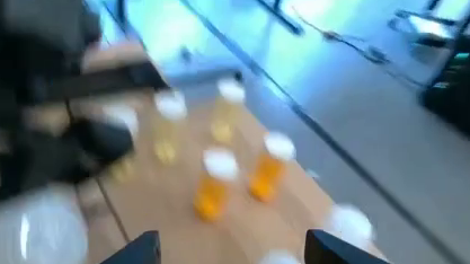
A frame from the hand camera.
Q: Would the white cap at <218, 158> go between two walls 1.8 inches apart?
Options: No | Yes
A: Yes
